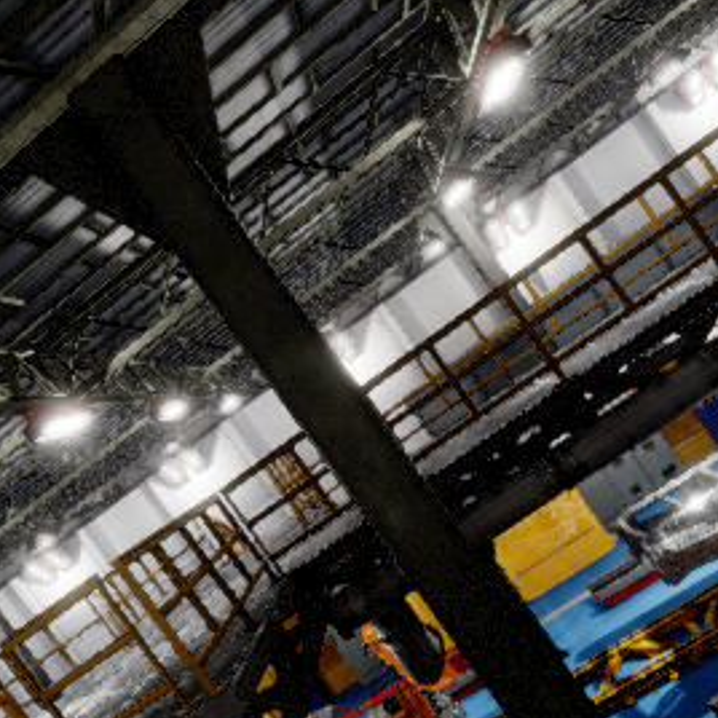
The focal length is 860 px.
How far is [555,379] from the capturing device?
1116 cm

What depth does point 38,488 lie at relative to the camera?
2642 centimetres

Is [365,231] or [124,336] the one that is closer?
[124,336]

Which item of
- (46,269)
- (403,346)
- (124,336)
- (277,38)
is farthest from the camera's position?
(403,346)

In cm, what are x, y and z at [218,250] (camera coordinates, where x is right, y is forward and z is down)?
(-90, 549, -63)

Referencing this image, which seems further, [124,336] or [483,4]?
[124,336]

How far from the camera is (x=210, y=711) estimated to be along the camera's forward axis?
244 inches

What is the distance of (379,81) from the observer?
14.3m

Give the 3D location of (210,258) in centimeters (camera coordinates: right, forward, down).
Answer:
(-96, 549, -58)

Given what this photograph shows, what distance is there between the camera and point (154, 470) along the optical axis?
36024mm

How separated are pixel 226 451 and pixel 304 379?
31.3m

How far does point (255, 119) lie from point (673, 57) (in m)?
17.4

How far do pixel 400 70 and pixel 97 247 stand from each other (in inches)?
196

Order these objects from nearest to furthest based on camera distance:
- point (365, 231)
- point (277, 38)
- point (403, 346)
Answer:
1. point (277, 38)
2. point (365, 231)
3. point (403, 346)

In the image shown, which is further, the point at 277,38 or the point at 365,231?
the point at 365,231

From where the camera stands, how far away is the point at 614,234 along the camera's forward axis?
36.0 m

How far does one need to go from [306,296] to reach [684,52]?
12.5 metres

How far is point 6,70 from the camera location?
227 inches

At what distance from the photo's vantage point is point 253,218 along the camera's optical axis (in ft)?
52.9

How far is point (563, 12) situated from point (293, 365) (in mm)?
9640

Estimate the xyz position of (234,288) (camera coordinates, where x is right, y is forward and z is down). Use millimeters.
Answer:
(-805, 5484, -398)

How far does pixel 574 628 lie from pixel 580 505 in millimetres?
3281

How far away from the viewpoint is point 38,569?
3513cm
